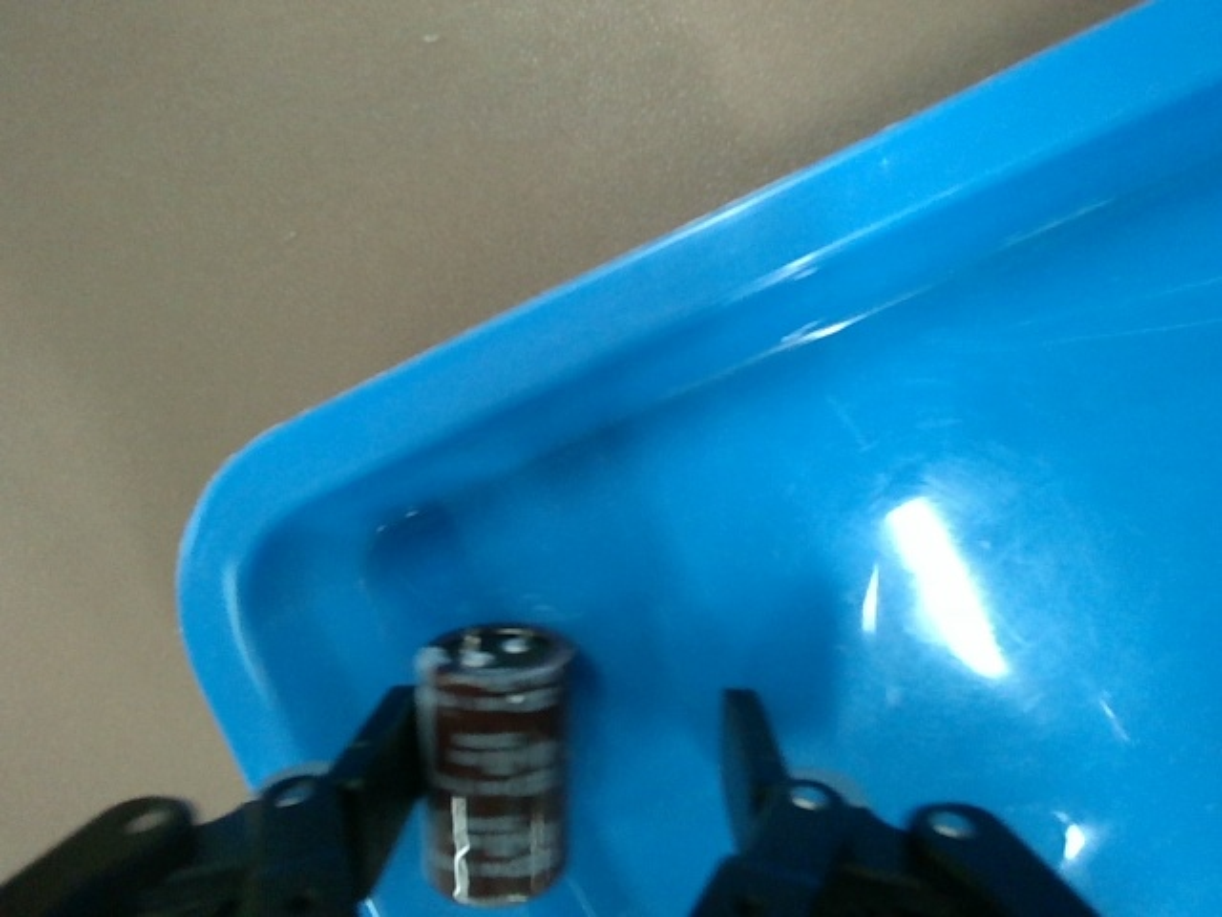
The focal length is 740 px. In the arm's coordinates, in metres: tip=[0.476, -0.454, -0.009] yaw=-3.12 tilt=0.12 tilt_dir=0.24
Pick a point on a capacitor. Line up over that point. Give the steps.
Capacitor: at (493, 682)
Where the gripper would land: (570, 746)
Error right in the image ≈ -0.007 m
Error up in the image ≈ 0.027 m
Image right, in the arm's axes = (cos(yaw), sin(yaw)) = (cos(-3.12), sin(-3.12)) = (-1.000, -0.022)
Image up, in the arm's axes = (-sin(yaw), cos(yaw)) = (0.022, -1.000)
Move = error right × image right + error up × image up = -0.007 × (-1.000, -0.022) + 0.027 × (0.022, -1.000) = (0.008, -0.027) m
Target = tip + move = (0.476, -0.454) + (0.008, -0.027) = (0.484, -0.481) m
Distance to move = √(0.008² + (-0.027)²) = 0.028 m
Lined up before moving (within 0.02 m)? 0.028 ≥ 0.02, so no
